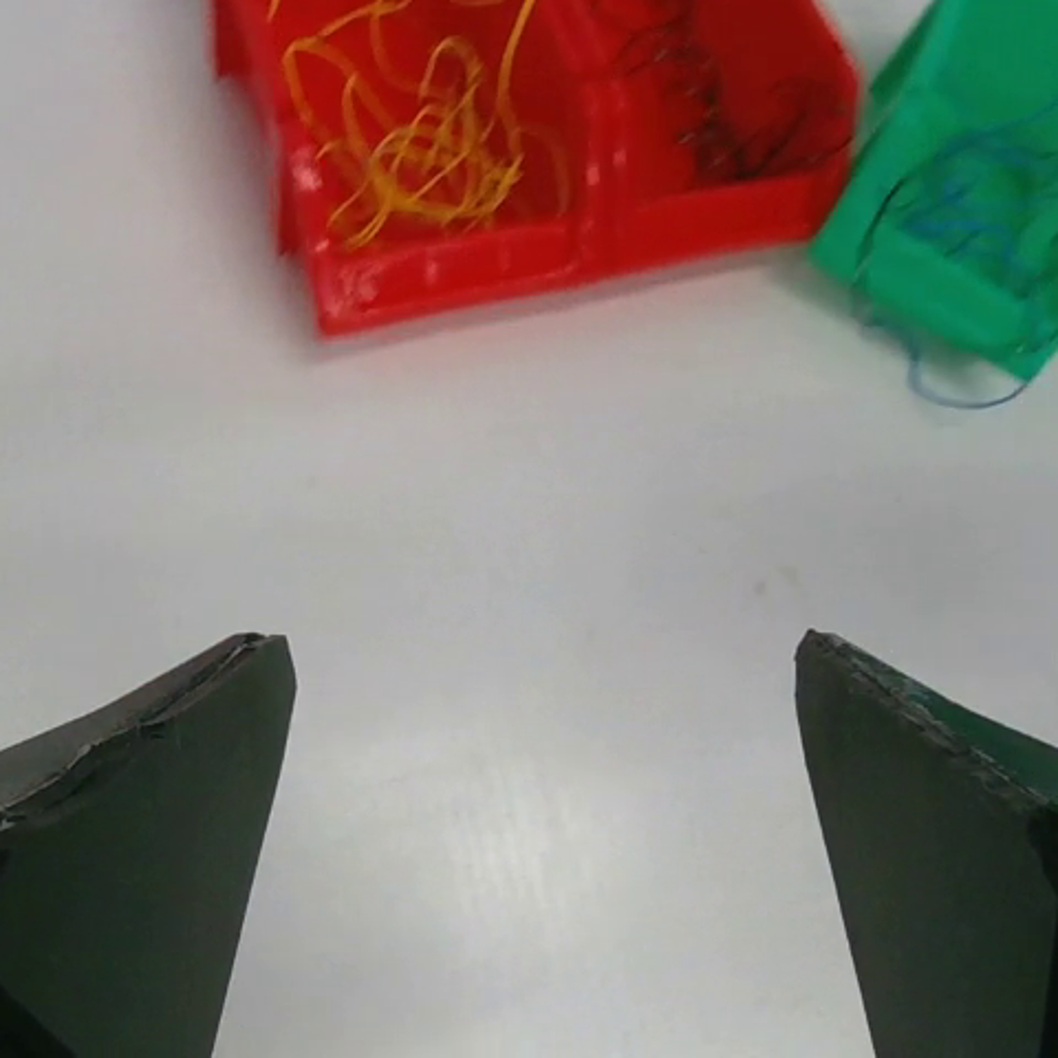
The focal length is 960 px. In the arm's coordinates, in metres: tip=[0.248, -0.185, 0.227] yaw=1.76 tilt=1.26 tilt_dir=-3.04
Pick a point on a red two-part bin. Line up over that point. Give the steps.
Red two-part bin: pixel (651, 214)
Where the gripper would land: (391, 791)
Offset right in the image: about 0.083 m
Offset up in the image: about 0.221 m
Image right, in the arm's axes = (cos(yaw), sin(yaw)) = (cos(1.76), sin(1.76)) = (-0.188, 0.982)
Image up, in the arm's axes = (-sin(yaw), cos(yaw)) = (-0.982, -0.188)
Move = offset right * image right + offset up * image up = 0.083 * (-0.188, 0.982) + 0.221 * (-0.982, -0.188) = (-0.233, 0.040) m
Target = tip + move = (0.248, -0.185) + (-0.233, 0.040) = (0.015, -0.145) m
Length of the move = sqrt((-0.233)^2 + 0.040^2) = 0.236 m
Lined up before the move (within 0.02 m)? 0.236 >= 0.02, so no
